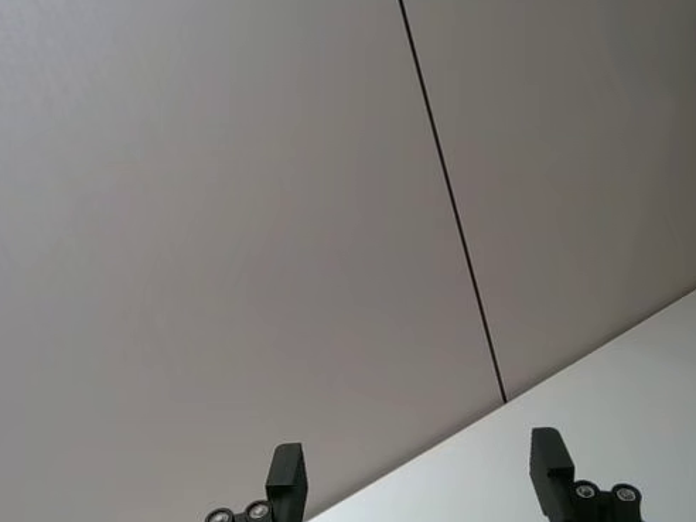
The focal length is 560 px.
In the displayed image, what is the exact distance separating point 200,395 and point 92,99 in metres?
0.242

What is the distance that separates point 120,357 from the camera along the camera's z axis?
1.461 ft

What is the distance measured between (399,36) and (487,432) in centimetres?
38.2

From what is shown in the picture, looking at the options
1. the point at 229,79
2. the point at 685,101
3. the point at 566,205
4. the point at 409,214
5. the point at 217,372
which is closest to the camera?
the point at 229,79

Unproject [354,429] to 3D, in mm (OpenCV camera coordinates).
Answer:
(7, 159, 527)

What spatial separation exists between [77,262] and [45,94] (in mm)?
120

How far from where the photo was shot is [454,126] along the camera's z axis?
523 millimetres

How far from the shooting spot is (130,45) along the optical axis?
1.370ft

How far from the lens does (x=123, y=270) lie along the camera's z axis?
17.20 inches

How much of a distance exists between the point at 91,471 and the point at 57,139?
254 millimetres

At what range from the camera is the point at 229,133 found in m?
0.451

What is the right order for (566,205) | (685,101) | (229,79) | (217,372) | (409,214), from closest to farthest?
1. (229,79)
2. (217,372)
3. (409,214)
4. (566,205)
5. (685,101)

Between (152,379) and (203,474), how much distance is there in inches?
3.78

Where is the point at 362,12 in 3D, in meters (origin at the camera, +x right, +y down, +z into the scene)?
(0.013, -0.213, 0.477)

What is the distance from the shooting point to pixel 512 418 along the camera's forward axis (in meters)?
0.550

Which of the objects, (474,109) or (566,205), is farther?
(566,205)

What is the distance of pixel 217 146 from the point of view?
0.449 meters

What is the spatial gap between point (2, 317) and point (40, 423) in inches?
3.34

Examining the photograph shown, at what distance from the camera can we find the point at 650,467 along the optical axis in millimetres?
436

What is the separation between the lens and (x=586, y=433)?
0.495 meters

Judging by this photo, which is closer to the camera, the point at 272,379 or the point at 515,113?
the point at 272,379

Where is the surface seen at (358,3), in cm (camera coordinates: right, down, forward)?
(1.0, -21.9, 47.4)

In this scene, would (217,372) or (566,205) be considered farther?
(566,205)
